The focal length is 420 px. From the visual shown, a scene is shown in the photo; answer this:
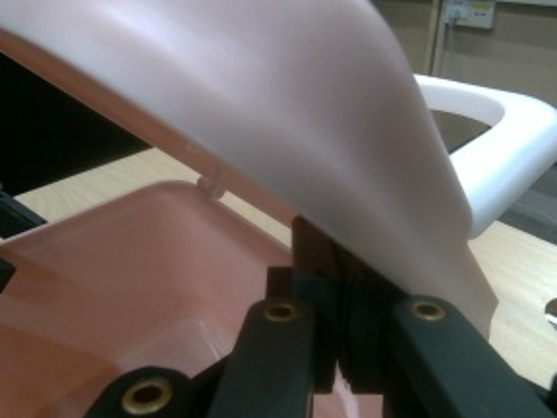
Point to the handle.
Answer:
(509, 148)

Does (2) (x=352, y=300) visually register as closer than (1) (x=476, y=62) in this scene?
Yes

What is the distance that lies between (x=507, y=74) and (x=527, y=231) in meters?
0.537

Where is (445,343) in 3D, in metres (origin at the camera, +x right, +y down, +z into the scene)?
(0.025, 0.020, 0.061)

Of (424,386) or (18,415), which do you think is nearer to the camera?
(424,386)

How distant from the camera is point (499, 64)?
4.604 ft

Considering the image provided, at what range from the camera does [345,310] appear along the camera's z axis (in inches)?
3.18

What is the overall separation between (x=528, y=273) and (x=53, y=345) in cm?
38.3

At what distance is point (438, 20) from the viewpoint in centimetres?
149.6

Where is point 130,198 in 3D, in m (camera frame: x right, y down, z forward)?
(-0.094, -0.007, 0.271)

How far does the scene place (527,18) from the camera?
1289 millimetres

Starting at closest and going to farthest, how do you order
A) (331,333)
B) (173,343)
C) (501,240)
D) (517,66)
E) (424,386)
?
1. (424,386)
2. (331,333)
3. (173,343)
4. (501,240)
5. (517,66)

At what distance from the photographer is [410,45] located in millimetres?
1612

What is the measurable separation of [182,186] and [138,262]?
0.061 m

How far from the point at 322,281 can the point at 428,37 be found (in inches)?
66.80

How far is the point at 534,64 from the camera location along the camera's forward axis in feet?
4.339

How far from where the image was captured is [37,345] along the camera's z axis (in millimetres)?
262

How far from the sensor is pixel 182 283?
31.7 centimetres
